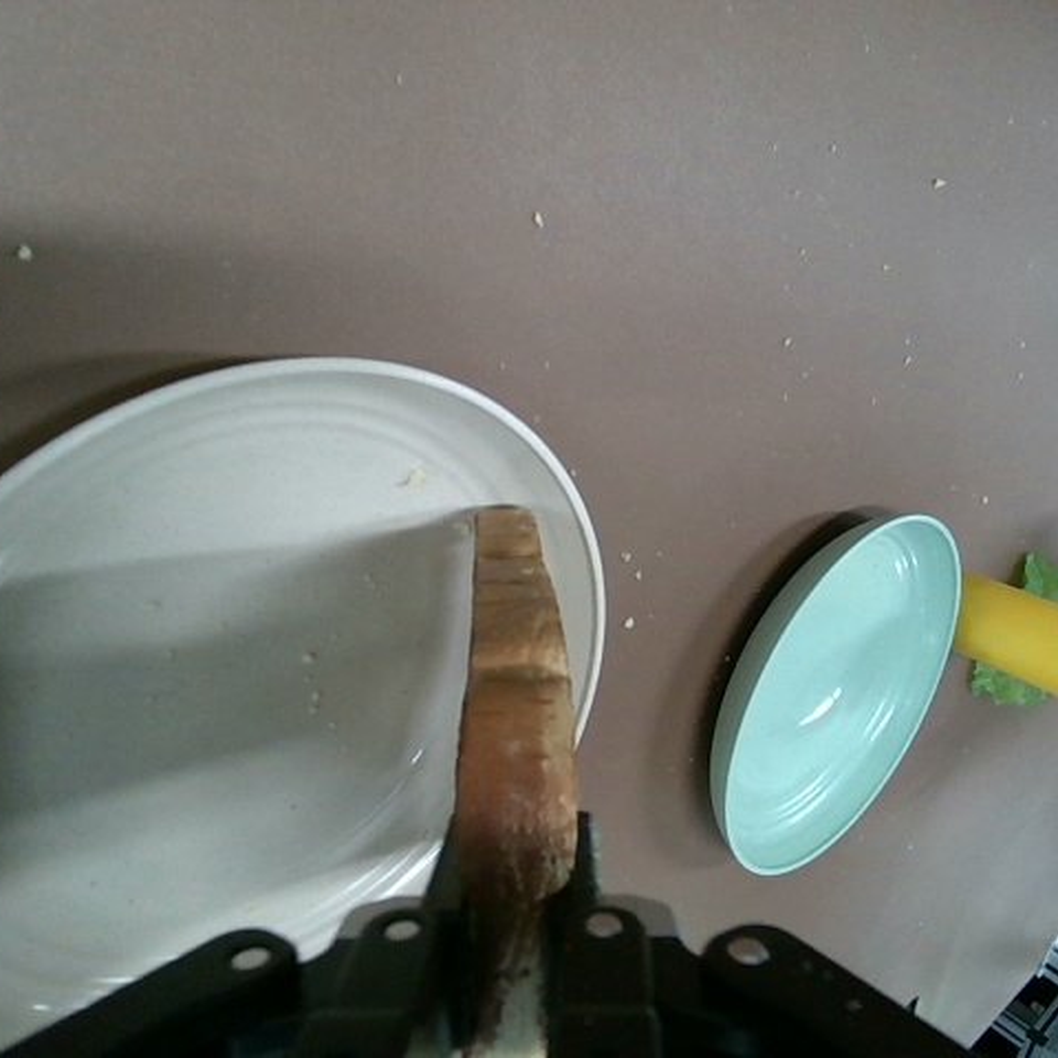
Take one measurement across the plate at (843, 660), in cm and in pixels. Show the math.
Real size ~ 19.6 cm
Opposite edges: (738, 855), (926, 516)
Size in the image = sqrt((926 - 738)**2 + (855 - 516)**2) = 388 px
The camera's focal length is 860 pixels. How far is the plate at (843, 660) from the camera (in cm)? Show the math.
Distance from the camera = focal length * real size / size in the image = 860 * 19.6 / 388 = 43.4 cm
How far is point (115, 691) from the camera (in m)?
0.194
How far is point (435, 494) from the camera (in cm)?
24.6
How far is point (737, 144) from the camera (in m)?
0.291
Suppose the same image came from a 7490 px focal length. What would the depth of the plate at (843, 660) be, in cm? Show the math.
Distance from the camera = focal length * real size / size in the image = 7490 * 19.6 / 388 = 378.4 cm
